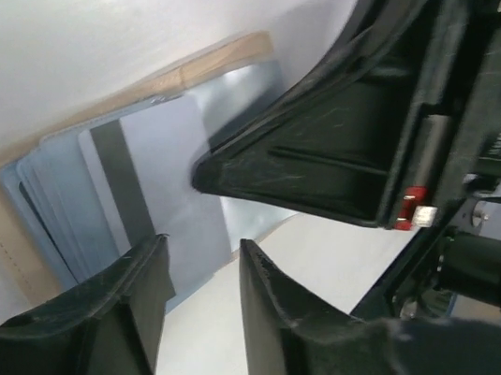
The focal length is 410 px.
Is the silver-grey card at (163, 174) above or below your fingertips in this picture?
Above
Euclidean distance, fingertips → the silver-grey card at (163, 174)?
Approx. 0.038 m
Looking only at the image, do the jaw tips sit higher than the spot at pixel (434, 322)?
Yes
